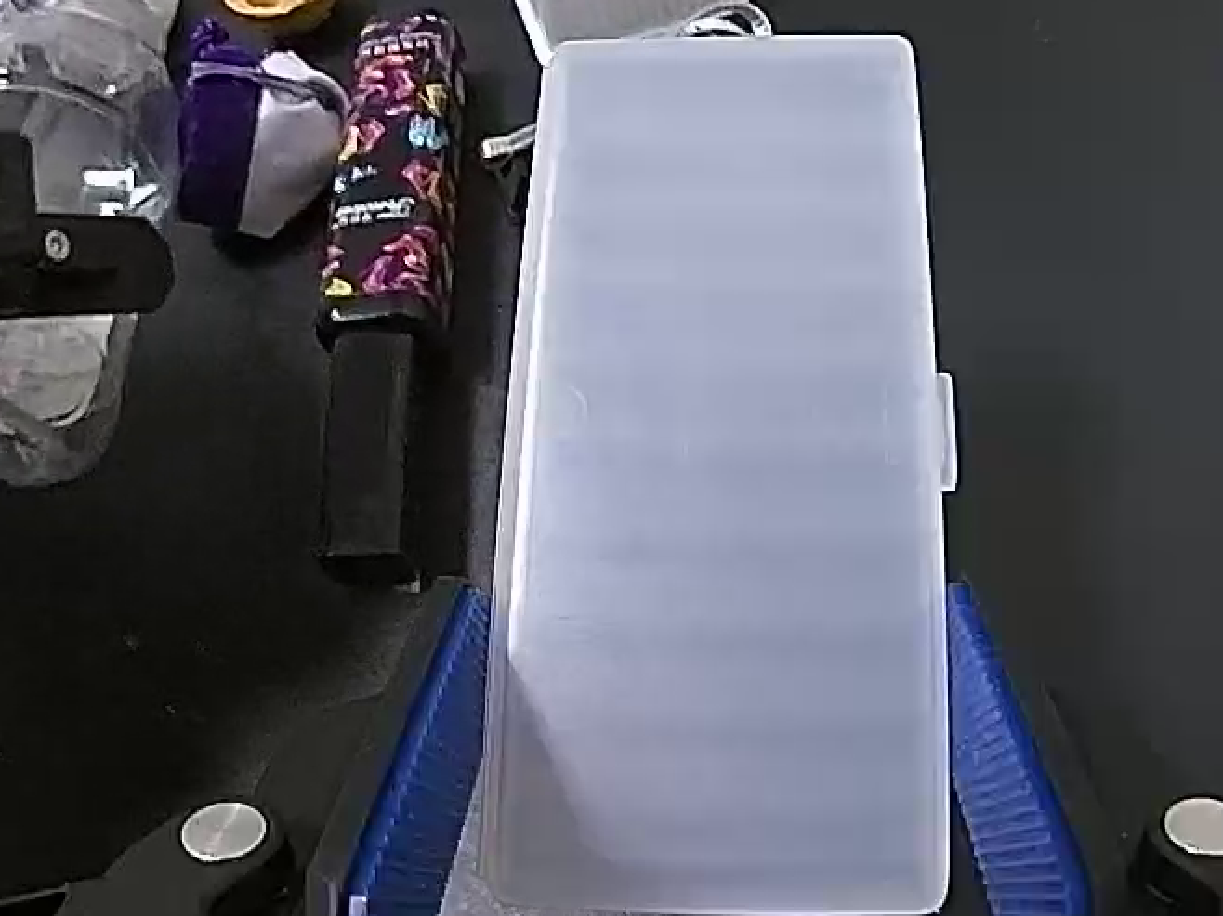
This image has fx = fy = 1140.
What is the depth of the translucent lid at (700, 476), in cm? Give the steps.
Actual size ≈ 4.7 cm
Opposite edges: (502, 476), (946, 476)
Apparent size = 946 - 502 = 444 px
Depth = focal length * actual size / apparent size = 1140 * 4.7 / 444 = 12.1 cm
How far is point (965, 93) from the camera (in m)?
0.246
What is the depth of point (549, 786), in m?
0.108
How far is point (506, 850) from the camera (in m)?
0.107
